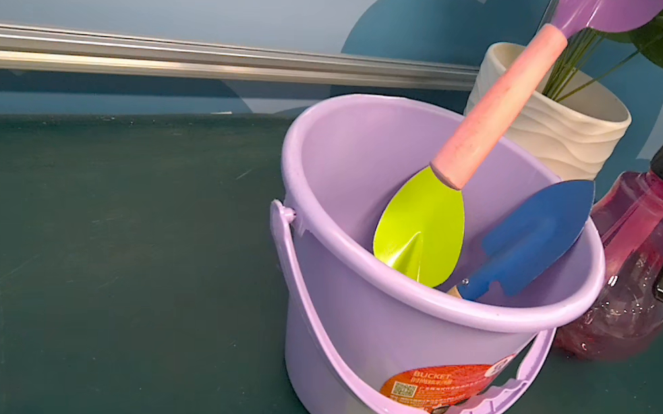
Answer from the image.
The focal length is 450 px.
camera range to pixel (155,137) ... 0.515m
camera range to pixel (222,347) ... 0.353m
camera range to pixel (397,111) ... 0.330m
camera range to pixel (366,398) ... 0.233m
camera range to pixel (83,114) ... 0.527m
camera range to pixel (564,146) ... 0.478m
